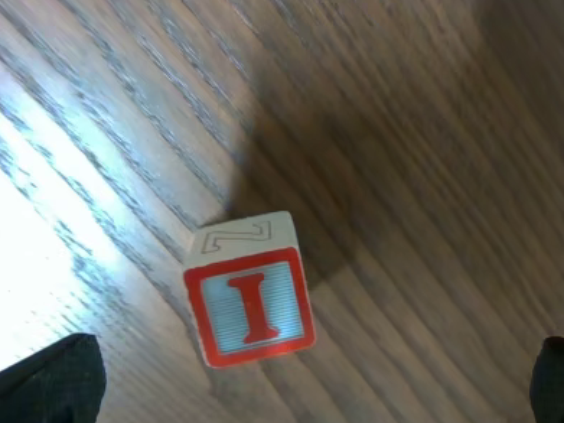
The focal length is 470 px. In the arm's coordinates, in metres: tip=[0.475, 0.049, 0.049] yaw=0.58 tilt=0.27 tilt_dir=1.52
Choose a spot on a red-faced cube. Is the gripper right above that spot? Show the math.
Red-faced cube: at (244, 270)
Spot straight below the gripper: (293, 298)
Gap right in the picture ≈ -0.013 m
Gap up in the picture ≈ 0.008 m
Picture right, in the arm's axes = (cos(yaw), sin(yaw)) = (cos(0.58), sin(0.58)) = (0.836, 0.548)
Picture up, in the arm's axes = (-sin(yaw), cos(yaw)) = (-0.548, 0.836)
Move = gap right · picture right + gap up · picture up = -0.013 · (0.836, 0.548) + 0.008 · (-0.548, 0.836) = (-0.015, 0.000) m
Target = tip + move = (0.475, 0.049) + (-0.015, 0.000) = (0.460, 0.049) m
Distance to move = √((-0.015)² + 0.000²) = 0.015 m
Lined up (within 0.02 m)? 0.015 < 0.02, so yes
